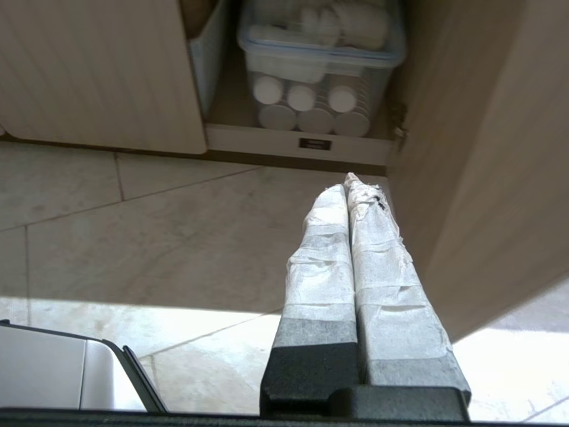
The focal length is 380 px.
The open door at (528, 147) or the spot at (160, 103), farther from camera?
the spot at (160, 103)
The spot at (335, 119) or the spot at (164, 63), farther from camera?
the spot at (335, 119)
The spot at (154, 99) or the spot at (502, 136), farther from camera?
the spot at (154, 99)
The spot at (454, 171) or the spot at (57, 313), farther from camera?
the spot at (57, 313)
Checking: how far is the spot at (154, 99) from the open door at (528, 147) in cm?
around 60.5 centimetres
